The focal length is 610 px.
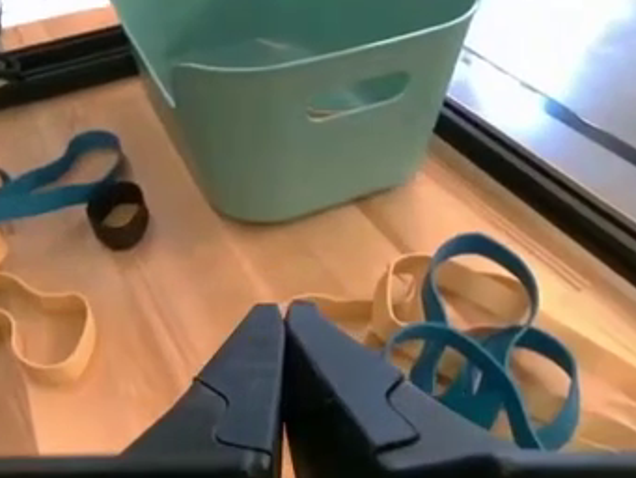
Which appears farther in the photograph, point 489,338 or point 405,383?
point 489,338

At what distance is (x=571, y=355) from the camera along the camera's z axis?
11.44 inches

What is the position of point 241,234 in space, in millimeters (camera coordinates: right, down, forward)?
(-49, -3, 378)

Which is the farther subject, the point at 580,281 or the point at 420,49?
the point at 580,281

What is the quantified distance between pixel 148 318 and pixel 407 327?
0.458 ft

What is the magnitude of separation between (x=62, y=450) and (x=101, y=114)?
30.3cm

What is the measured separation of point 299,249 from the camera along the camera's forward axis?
369 mm

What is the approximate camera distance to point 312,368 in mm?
80

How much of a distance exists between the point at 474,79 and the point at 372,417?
241.1 centimetres

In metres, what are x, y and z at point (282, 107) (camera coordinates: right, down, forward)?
(-0.019, -0.067, 0.308)

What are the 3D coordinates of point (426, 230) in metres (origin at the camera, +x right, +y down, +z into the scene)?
(0.065, -0.005, 0.385)

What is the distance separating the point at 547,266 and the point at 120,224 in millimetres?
256

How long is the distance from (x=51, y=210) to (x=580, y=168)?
183.4cm

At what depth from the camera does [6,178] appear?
39.1cm

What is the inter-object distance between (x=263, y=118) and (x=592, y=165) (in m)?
1.836

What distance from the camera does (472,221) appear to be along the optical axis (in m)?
0.391

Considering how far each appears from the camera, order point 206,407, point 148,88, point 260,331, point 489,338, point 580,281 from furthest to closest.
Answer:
point 148,88, point 580,281, point 489,338, point 260,331, point 206,407

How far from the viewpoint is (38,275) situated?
34.6 cm

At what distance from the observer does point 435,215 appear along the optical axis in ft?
1.296

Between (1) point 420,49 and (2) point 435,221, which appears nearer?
(1) point 420,49

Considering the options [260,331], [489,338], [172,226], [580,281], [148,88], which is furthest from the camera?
[148,88]

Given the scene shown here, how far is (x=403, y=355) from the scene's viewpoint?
1.003 feet

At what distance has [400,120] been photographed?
35.7 cm
